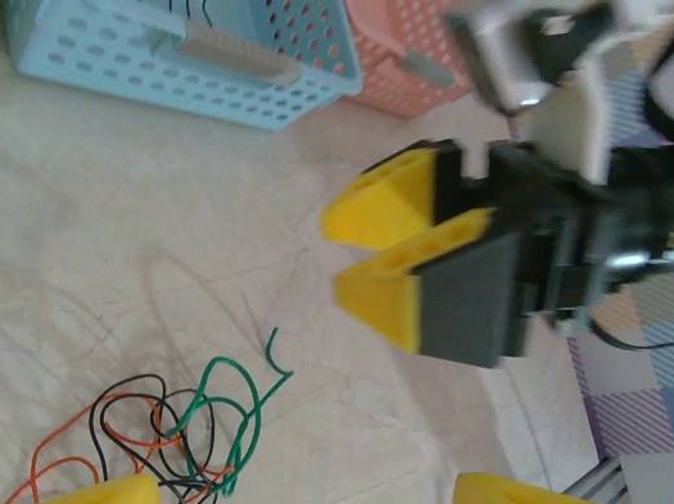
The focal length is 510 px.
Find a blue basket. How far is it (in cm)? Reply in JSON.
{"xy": [256, 63], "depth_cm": 27.8}
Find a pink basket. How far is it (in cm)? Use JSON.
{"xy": [407, 32], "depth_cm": 55.1}
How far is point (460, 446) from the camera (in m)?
0.466
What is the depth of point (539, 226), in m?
0.168
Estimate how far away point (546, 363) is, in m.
0.637
